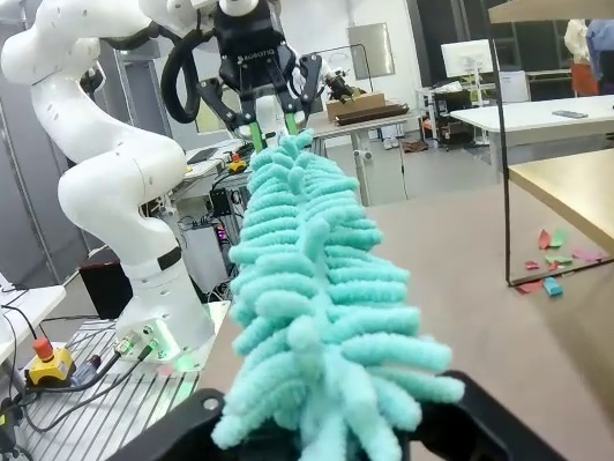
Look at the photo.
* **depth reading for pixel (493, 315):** 45 cm
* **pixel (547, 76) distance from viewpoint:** 555 cm
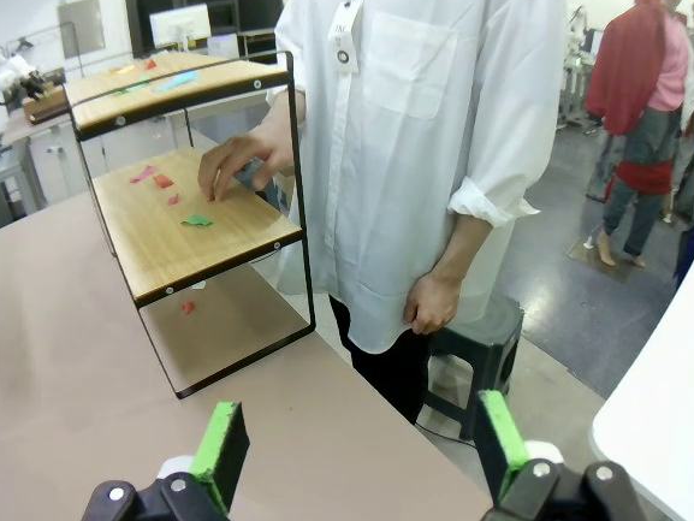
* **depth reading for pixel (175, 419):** 47 cm
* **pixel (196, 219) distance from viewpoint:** 52 cm
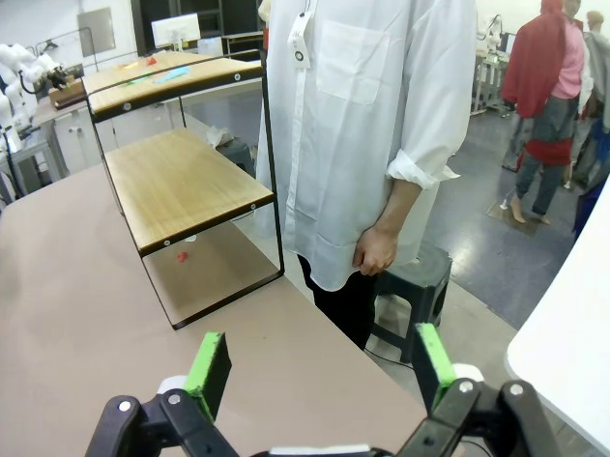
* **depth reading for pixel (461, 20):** 43 cm
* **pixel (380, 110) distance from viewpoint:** 55 cm
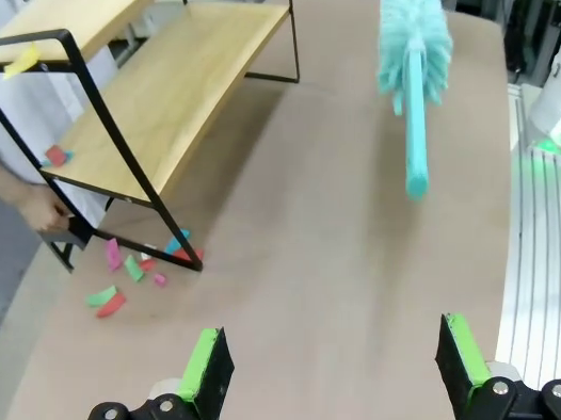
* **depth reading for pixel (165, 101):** 46 cm
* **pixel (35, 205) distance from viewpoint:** 65 cm
